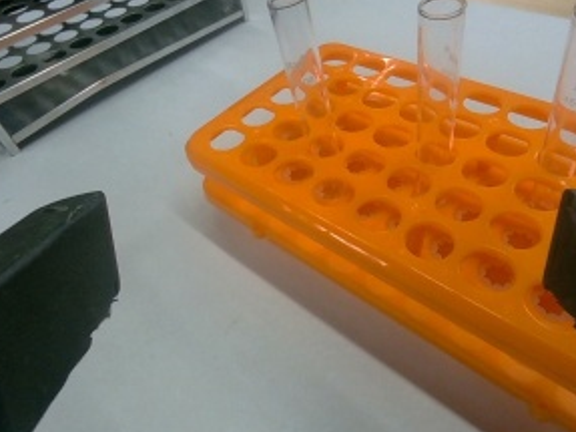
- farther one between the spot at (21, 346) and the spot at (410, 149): The spot at (410, 149).
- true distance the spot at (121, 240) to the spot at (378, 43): 25.7 centimeters.
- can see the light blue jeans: False.
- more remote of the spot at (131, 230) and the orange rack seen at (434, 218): The spot at (131, 230).
